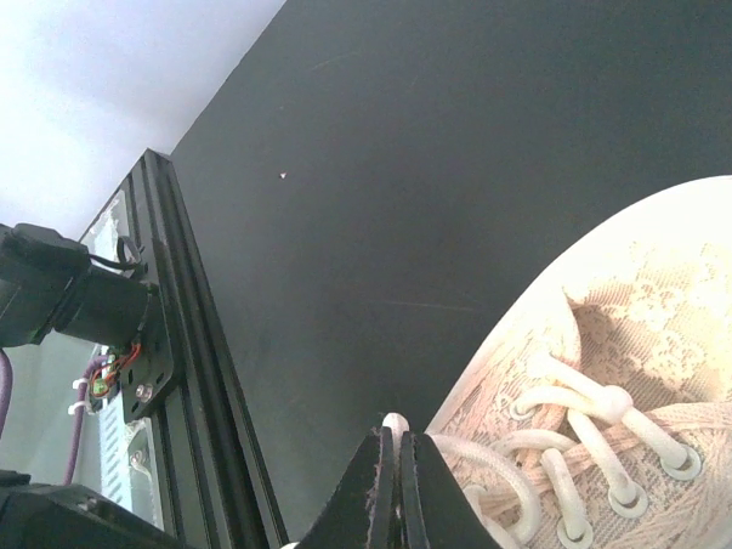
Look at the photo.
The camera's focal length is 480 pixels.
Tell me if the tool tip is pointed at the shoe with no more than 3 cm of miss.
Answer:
No
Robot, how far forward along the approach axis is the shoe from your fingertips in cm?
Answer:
~2.7 cm
